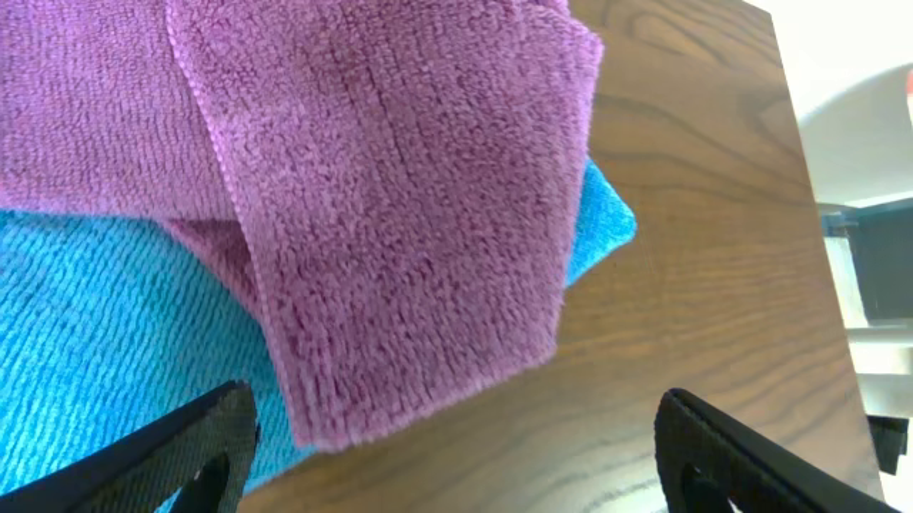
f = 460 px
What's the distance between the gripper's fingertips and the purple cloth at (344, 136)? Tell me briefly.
My estimate: 7.7 centimeters.

